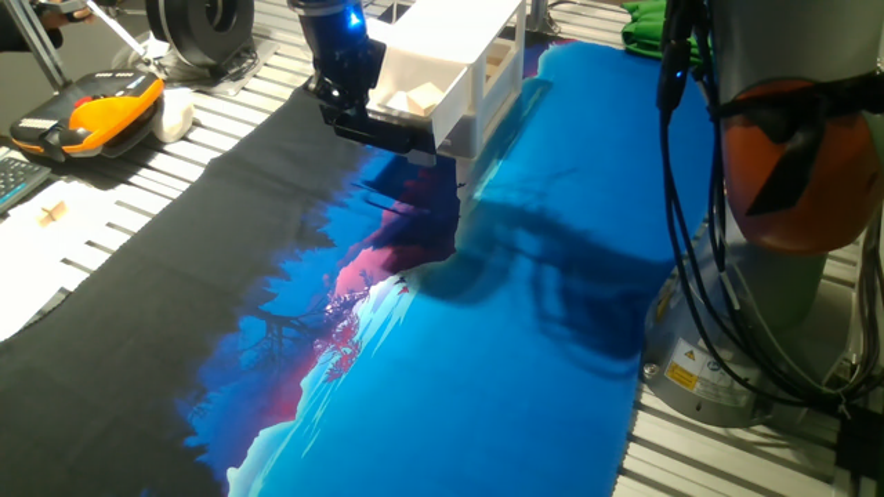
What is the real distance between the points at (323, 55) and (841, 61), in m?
0.51
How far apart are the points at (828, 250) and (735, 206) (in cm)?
7.4
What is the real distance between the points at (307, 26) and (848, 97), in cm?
53.0
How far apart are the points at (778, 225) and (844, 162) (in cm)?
6.5
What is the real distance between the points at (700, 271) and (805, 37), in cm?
29.5
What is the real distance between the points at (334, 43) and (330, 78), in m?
0.05
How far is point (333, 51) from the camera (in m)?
0.74
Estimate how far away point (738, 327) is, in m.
0.66
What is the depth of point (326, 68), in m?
0.74
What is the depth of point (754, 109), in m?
0.48
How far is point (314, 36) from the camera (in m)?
0.71
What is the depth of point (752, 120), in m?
0.49
